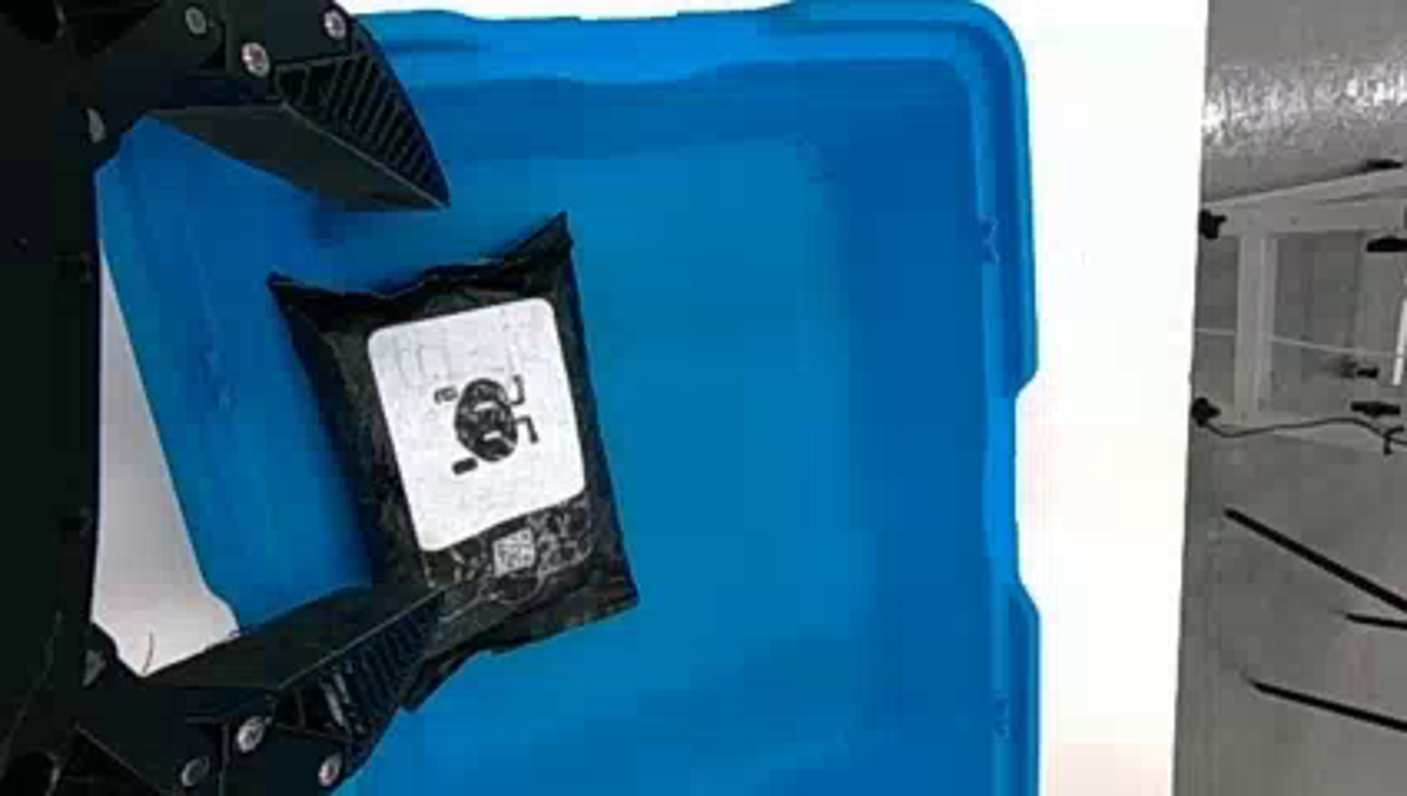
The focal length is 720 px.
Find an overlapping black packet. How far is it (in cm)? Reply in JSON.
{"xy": [446, 359], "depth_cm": 20.3}
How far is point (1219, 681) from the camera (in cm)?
176.2
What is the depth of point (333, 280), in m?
0.212
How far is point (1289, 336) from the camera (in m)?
1.593
